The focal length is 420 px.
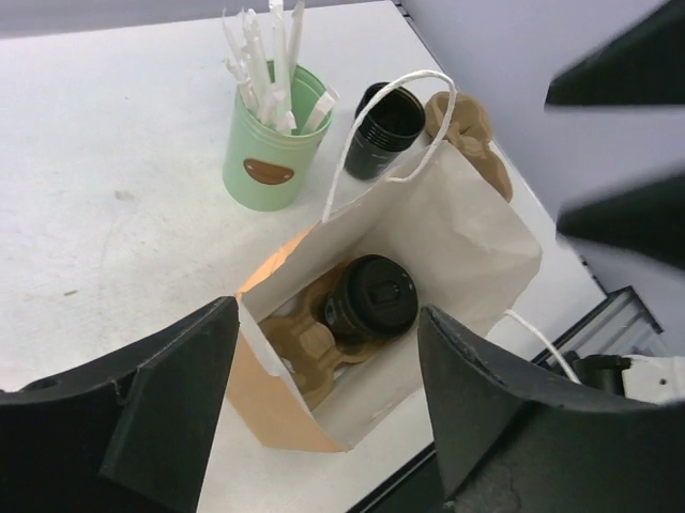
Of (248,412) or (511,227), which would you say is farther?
(248,412)

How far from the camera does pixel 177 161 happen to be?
0.54 metres

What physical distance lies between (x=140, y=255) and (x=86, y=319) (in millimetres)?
88

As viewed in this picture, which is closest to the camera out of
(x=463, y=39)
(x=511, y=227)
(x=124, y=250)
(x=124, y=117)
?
(x=511, y=227)

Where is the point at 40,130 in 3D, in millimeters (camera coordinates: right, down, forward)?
(-359, -156, 498)

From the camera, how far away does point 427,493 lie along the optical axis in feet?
1.59

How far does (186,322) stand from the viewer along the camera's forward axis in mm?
116

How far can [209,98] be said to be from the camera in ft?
1.96

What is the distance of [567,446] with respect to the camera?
5.1cm

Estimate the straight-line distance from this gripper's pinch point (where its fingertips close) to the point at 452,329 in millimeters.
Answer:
51

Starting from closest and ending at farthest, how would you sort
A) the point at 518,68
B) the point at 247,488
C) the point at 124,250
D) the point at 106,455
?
the point at 106,455, the point at 247,488, the point at 124,250, the point at 518,68

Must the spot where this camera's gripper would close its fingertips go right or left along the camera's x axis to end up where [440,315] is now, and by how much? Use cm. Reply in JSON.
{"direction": "right", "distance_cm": 3.5}

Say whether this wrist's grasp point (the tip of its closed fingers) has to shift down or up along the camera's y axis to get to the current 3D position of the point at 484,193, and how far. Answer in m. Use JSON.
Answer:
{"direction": "up", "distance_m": 0.070}

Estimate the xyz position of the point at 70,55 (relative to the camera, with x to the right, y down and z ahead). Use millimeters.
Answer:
(-358, -274, 551)

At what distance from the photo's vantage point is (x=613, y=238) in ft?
0.45

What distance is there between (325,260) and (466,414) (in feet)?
1.08

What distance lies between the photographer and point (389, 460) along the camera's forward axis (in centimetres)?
48.7

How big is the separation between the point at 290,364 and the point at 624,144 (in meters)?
0.61

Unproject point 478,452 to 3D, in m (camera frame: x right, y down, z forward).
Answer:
(0.027, 0.037, 0.081)

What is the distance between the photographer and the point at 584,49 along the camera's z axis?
64.3 centimetres

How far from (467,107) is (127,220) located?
54.5 cm

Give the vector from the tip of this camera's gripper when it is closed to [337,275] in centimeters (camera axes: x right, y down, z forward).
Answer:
(0.2, -0.1, 33.8)

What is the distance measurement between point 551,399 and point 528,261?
10.89 inches

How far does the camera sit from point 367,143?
0.55 m

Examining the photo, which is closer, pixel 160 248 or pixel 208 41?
pixel 160 248

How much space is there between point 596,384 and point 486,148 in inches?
14.90

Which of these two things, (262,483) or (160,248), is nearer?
(262,483)
